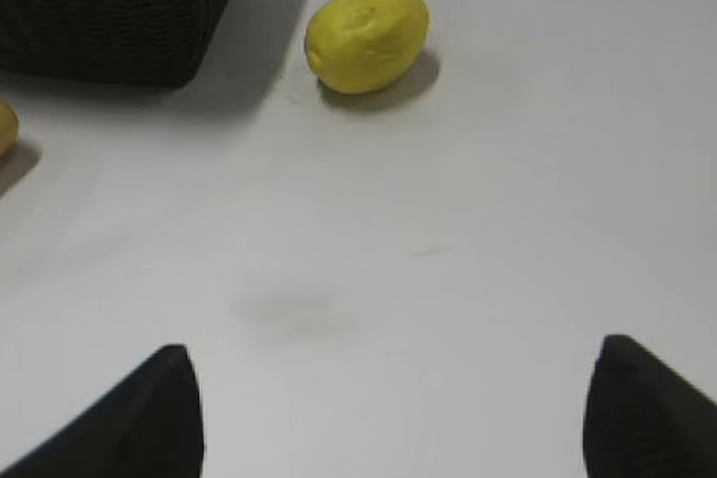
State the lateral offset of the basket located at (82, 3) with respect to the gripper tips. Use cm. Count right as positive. -16.1
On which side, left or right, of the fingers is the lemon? left
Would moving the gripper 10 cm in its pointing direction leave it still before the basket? yep
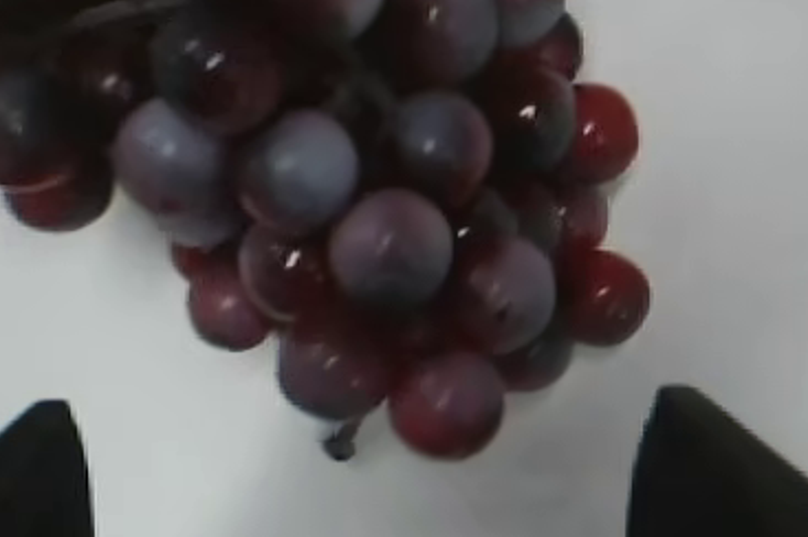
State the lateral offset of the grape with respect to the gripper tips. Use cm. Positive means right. -0.7
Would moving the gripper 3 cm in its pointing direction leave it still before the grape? yep
